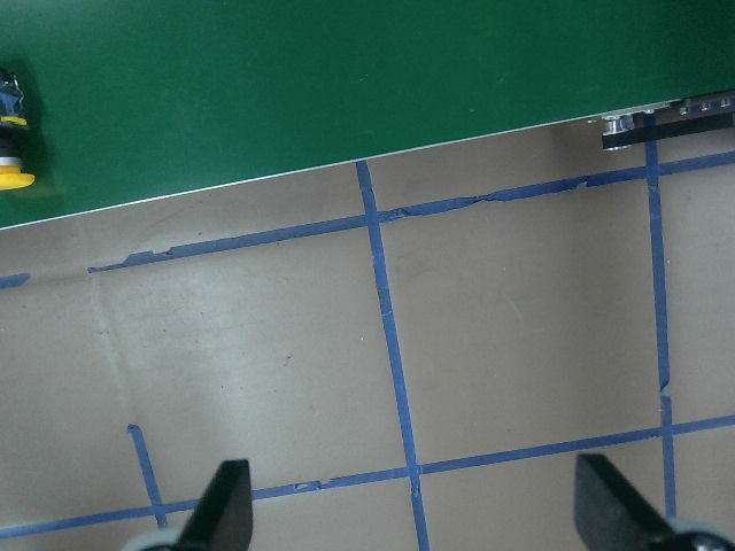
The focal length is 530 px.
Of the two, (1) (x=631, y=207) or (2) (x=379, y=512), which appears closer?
(1) (x=631, y=207)

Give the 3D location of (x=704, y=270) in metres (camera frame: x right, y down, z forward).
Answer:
(0.291, -0.005, 0.463)

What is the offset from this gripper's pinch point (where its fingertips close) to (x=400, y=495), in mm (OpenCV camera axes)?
(17, 151, 347)

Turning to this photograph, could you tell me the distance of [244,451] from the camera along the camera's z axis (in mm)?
497

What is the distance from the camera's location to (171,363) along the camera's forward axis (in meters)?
0.479

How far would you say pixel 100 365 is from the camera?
0.479 metres

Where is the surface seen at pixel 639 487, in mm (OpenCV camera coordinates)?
(256, 202, 507)

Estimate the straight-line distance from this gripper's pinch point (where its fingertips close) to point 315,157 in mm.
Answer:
258

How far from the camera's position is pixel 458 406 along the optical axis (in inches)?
19.24

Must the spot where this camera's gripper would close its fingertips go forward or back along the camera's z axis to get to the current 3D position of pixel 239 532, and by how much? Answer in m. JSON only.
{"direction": "back", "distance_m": 0.028}

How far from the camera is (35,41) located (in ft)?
1.184

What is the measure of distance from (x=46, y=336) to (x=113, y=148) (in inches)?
8.07

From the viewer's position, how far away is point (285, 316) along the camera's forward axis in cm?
47.0

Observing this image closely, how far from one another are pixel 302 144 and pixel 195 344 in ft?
0.704

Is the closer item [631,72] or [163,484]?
[631,72]

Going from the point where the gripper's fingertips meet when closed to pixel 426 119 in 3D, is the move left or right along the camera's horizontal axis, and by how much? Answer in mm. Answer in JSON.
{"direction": "right", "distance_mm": 27}

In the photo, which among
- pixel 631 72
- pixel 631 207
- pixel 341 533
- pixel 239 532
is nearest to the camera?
pixel 239 532

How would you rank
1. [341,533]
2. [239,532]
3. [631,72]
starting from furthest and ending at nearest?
1. [341,533]
2. [631,72]
3. [239,532]

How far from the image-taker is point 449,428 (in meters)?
0.493

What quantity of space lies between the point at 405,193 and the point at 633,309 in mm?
226

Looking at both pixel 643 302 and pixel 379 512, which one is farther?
pixel 379 512

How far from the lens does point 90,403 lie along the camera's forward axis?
48.6cm

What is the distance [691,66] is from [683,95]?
21mm

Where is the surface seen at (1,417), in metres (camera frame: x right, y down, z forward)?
(-0.339, 0.130, 0.488)

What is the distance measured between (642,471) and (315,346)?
0.331 meters

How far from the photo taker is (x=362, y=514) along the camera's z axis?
1.676 feet
